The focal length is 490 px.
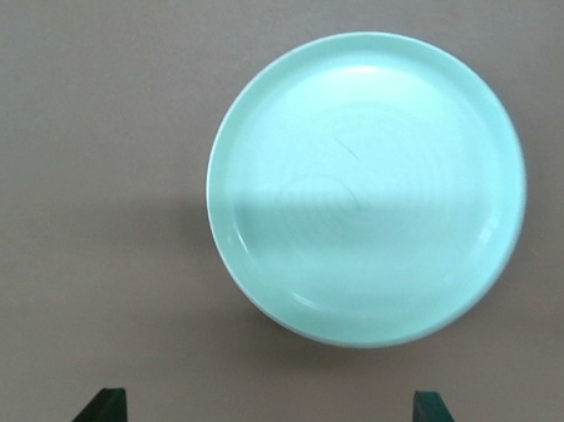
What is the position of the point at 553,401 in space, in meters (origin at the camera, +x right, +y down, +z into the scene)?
(0.180, 0.127, 0.312)

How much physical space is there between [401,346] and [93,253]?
0.689 ft

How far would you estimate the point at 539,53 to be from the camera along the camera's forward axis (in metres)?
0.276

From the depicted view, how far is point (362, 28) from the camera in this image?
0.926 ft

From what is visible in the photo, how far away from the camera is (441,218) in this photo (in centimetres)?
29.5

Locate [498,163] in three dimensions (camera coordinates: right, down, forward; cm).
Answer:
(12.7, -2.8, 28.0)

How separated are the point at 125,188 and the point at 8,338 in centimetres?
13.7

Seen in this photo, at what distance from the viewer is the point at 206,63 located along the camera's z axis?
29.3 centimetres

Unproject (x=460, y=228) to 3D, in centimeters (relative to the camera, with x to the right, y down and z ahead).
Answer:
(11.0, 1.1, 29.4)

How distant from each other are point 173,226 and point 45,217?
8.3cm

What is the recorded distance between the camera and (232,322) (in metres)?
0.320

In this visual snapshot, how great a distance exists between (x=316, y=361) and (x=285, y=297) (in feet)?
0.170

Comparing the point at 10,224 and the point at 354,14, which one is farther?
the point at 10,224

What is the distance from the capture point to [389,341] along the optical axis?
0.987 ft

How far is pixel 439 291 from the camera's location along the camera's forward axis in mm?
299

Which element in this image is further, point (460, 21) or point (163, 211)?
point (163, 211)

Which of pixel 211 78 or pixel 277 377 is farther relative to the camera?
pixel 277 377

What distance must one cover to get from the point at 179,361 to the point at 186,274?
0.201 ft

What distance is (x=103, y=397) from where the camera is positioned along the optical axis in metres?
0.142

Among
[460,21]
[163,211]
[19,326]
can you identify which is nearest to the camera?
[460,21]

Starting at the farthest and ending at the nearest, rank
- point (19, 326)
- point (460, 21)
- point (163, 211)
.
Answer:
point (19, 326), point (163, 211), point (460, 21)

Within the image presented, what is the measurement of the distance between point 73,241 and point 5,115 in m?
0.087

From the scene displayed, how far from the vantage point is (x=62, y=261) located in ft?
1.056
